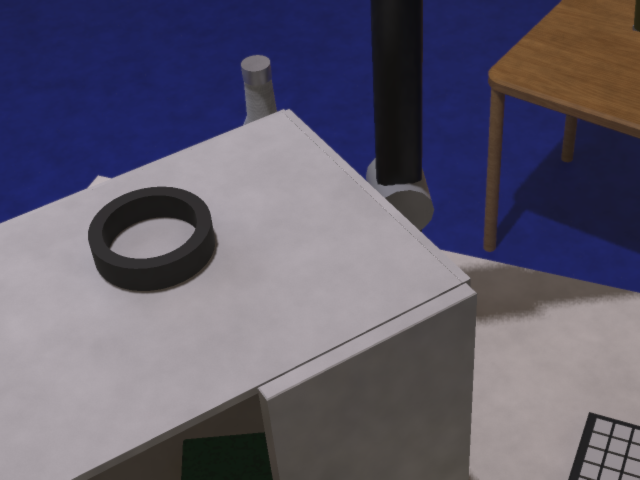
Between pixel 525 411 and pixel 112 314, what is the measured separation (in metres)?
0.491

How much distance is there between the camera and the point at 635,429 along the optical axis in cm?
104.5

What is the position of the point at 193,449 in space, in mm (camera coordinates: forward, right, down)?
(1041, -126, 209)

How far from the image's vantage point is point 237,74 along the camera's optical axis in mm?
2949

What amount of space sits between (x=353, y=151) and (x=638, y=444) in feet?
5.532

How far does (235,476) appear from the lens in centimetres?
101.4

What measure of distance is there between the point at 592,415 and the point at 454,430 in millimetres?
243

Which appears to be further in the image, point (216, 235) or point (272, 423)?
point (216, 235)

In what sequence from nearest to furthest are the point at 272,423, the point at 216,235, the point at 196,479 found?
the point at 272,423 < the point at 216,235 < the point at 196,479

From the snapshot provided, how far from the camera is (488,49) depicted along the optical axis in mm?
2956

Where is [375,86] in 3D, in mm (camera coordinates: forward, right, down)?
(1008, 53, -148)

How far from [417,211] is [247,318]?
0.349 m

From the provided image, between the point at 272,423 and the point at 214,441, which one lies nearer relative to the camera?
the point at 272,423

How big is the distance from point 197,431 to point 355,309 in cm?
37.3

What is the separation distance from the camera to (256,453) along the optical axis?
103.3 cm

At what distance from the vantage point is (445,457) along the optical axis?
0.904 m

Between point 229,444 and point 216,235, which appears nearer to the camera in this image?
point 216,235

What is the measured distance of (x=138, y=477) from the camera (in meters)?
1.052

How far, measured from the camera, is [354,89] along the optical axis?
2854mm

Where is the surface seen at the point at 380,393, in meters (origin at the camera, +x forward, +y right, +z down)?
(0.795, 0.046, 0.117)

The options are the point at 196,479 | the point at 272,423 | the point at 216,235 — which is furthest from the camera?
the point at 196,479

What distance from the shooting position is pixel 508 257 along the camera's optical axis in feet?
7.628

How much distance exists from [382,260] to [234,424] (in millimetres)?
353
